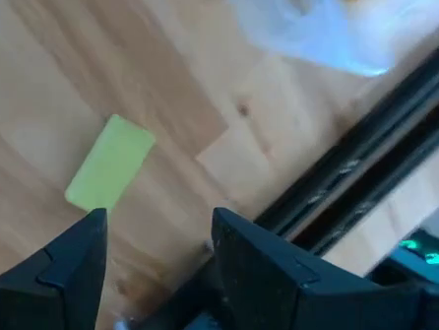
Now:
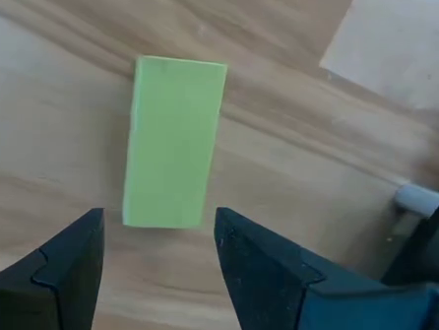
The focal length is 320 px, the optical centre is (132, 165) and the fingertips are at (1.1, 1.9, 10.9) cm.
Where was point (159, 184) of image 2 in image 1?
[97, 185]
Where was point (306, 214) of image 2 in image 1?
[160, 235]
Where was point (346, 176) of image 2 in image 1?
[187, 221]
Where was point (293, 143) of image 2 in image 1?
[169, 193]
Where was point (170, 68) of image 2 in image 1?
[130, 129]
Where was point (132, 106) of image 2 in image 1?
[98, 137]
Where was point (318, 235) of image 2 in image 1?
[161, 250]
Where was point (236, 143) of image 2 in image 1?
[143, 182]
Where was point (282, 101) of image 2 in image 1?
[174, 169]
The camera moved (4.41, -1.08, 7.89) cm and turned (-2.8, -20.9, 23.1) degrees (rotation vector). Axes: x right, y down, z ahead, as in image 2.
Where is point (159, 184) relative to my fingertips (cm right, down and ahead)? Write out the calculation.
In image 1: (97, 185)
Lens distortion: small
With the camera's turn undone = (97, 185) rotated by (2.8, 20.9, -23.1) degrees = (220, 158)
Parallax in x = 220 - 159 = 61 px
Pixels from centre = 220 - 132 = 88 px
Depth = (focal length * move right - pixels from centre * move ahead) / parallax = (320 * 4.41 - 88 * 7.89) / 61 = (1411.2 - 694.32) / 61 = 716.88 / 61 = 11.8 cm
Right of the camera = (x - centre x) * depth / focal length = (159 - 132) * 11.8 / 320 = 1.0 cm
Down from the camera = (y - centre y) * depth / focal length = (184 - 165) * 11.8 / 320 = 0.7 cm
Offset = (right, down, depth) - fingertips = (1.0, 0.7, 11.8) - (1.1, 1.9, 10.9) = (-0.1, -1.2, 0.9) cm
Between the fingers? maybe
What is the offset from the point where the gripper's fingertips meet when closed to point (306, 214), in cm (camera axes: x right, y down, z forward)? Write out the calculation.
In image 1: (160, 235)
Lens distortion: small
With the camera's turn undone = (160, 235) rotated by (2.8, 20.9, -23.1) degrees = (310, 183)
Parallax in y = 183 - 214 = -31 px
Pixels from centre = 183 - 165 = 18 px
Depth = (focal length * move down - pixels from centre * move ahead) / parallax = (320 * (-1.08) - 18 * 7.89) / (-31) = (-345.6 - 142.02) / (-31) = -487.62 / (-31) = 15.7 cm
Right of the camera = (x - centre x) * depth / focal length = (306 - 132) * 15.7 / 320 = 8.5 cm
Down from the camera = (y - centre y) * depth / focal length = (214 - 165) * 15.7 / 320 = 2.4 cm
Offset = (right, down, depth) - fingertips = (8.5, 2.4, 15.7) - (1.1, 1.9, 10.9) = (7.4, 0.5, 4.8) cm
Between the fingers? no
